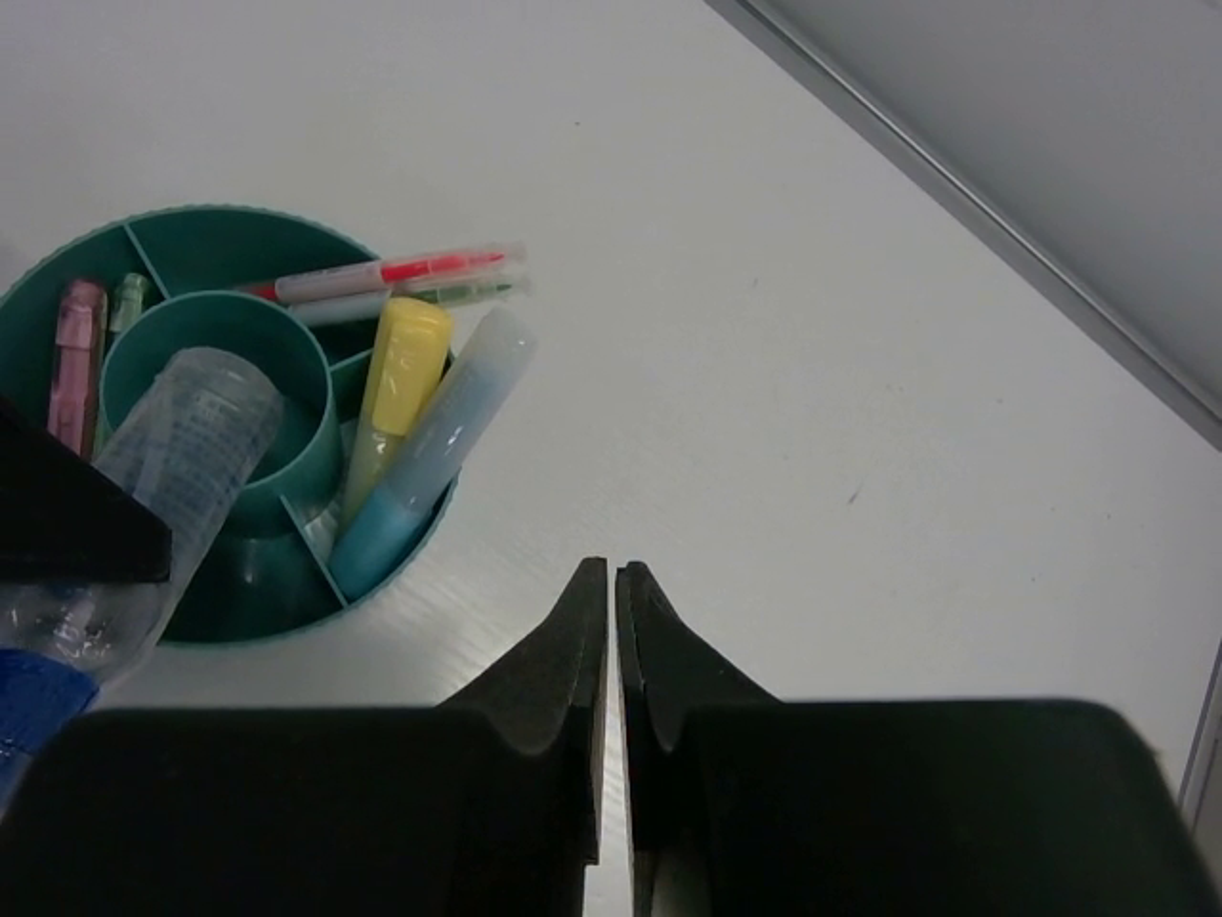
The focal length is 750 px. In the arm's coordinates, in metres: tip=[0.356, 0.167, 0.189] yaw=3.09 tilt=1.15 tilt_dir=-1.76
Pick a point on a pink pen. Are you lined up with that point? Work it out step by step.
Pink pen: pixel (79, 333)
Where the gripper would land if lowered vertically: (480, 633)
Gap right in the image ≈ -0.146 m
Gap up in the image ≈ 0.091 m
Image right, in the arm's axes = (cos(yaw), sin(yaw)) = (cos(3.09), sin(3.09)) = (-0.999, 0.052)
Image up, in the arm's axes = (-sin(yaw), cos(yaw)) = (-0.052, -0.999)
Move = gap right × image right + gap up × image up = -0.146 × (-0.999, 0.052) + 0.091 × (-0.052, -0.999) = (0.141, -0.099) m
Goal = tip + move = (0.356, 0.167) + (0.141, -0.099) = (0.497, 0.068) m
Length of the move = √(0.141² + (-0.099)²) = 0.172 m
Lined up (within 0.02 m)? 0.172 ≥ 0.02, so no
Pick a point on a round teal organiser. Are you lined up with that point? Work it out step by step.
Round teal organiser: pixel (260, 583)
Where the gripper would land if lowered vertically: (480, 633)
Gap right in the image ≈ -0.090 m
Gap up in the image ≈ 0.017 m
Image right, in the arm's axes = (cos(yaw), sin(yaw)) = (cos(3.09), sin(3.09)) = (-0.999, 0.052)
Image up, in the arm's axes = (-sin(yaw), cos(yaw)) = (-0.052, -0.999)
Move = gap right × image right + gap up × image up = -0.090 × (-0.999, 0.052) + 0.017 × (-0.052, -0.999) = (0.089, -0.022) m
Goal = tip + move = (0.356, 0.167) + (0.089, -0.022) = (0.445, 0.145) m
Length of the move = √(0.089² + (-0.022)²) = 0.092 m
Lined up (within 0.02 m)? 0.092 ≥ 0.02, so no
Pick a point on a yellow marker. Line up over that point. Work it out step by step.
Yellow marker: pixel (413, 329)
Where the gripper would land if lowered vertically: (480, 633)
Gap right in the image ≈ -0.040 m
Gap up in the image ≈ 0.091 m
Image right, in the arm's axes = (cos(yaw), sin(yaw)) = (cos(3.09), sin(3.09)) = (-0.999, 0.052)
Image up, in the arm's axes = (-sin(yaw), cos(yaw)) = (-0.052, -0.999)
Move = gap right × image right + gap up × image up = -0.040 × (-0.999, 0.052) + 0.091 × (-0.052, -0.999) = (0.035, -0.093) m
Goal = tip + move = (0.356, 0.167) + (0.035, -0.093) = (0.391, 0.074) m
Length of the move = √(0.035² + (-0.093)²) = 0.099 m
Lined up before moving (within 0.02 m)? 0.099 ≥ 0.02, so no
